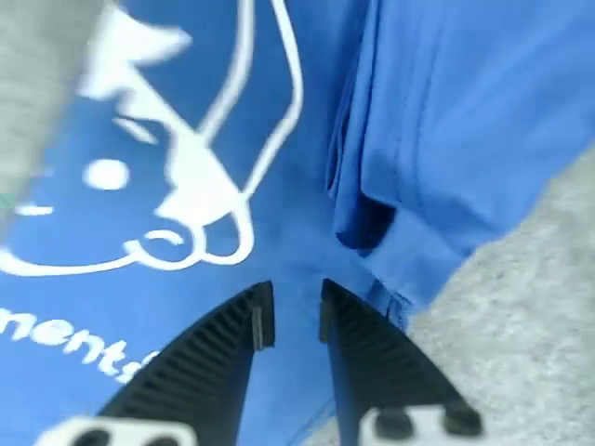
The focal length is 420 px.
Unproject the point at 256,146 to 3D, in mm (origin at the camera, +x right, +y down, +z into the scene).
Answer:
(-14, -26, 142)

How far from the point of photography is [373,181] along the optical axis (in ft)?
0.465

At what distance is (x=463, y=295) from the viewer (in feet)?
0.572

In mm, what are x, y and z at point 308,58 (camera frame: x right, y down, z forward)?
(4, -51, 130)

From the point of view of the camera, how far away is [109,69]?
131 mm

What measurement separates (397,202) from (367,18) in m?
0.059

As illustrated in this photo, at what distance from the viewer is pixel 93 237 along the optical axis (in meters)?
0.159

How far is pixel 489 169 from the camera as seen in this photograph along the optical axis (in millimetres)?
145

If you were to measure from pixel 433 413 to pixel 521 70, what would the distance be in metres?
0.109

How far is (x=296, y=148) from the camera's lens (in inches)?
5.61

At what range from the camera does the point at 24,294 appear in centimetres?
17.0

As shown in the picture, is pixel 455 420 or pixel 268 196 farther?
pixel 268 196

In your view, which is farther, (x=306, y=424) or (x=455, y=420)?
(x=306, y=424)

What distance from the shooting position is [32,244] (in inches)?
6.33

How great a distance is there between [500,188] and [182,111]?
11.2 centimetres

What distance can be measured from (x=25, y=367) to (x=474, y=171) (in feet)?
0.671

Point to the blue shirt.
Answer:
(445, 139)

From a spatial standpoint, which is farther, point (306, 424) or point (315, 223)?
point (306, 424)
